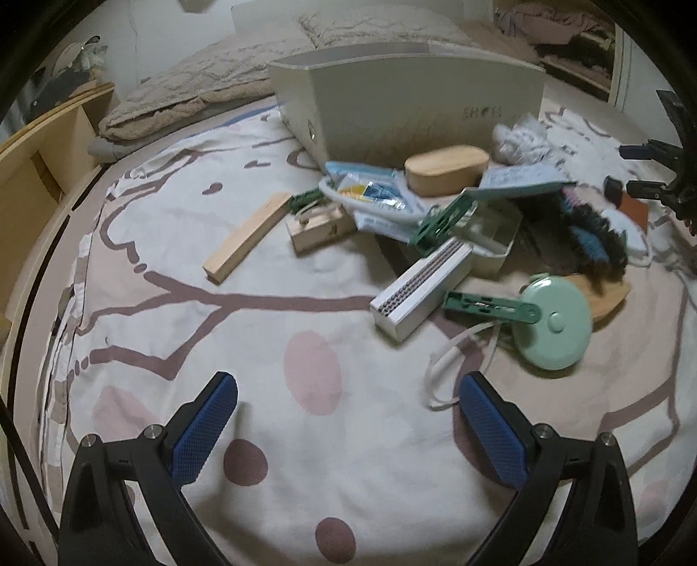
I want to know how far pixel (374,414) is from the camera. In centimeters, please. 11.3
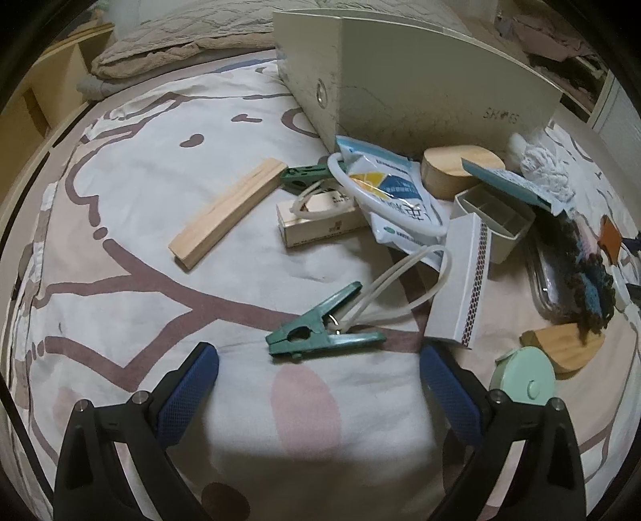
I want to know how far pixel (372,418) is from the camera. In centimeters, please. 9.2
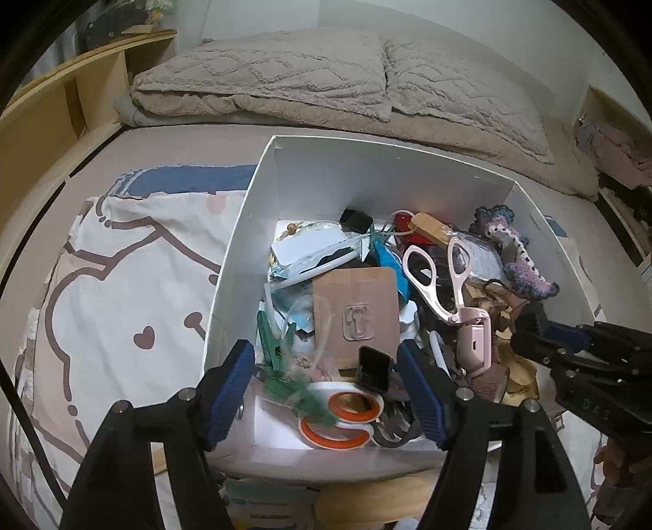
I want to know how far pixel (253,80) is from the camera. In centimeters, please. 45.2
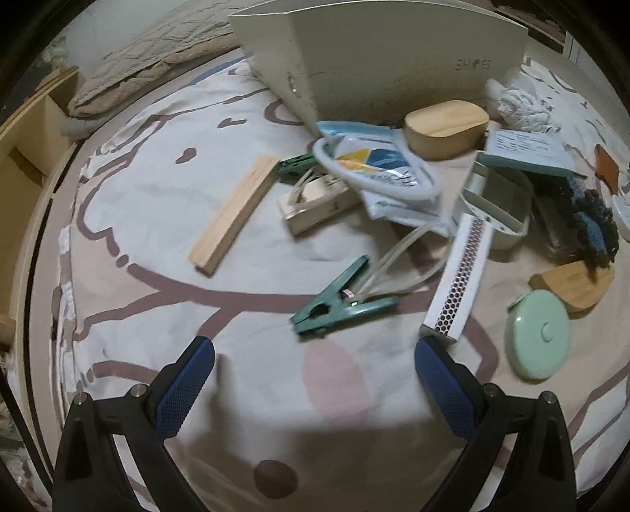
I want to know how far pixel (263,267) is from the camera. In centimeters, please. 14.0
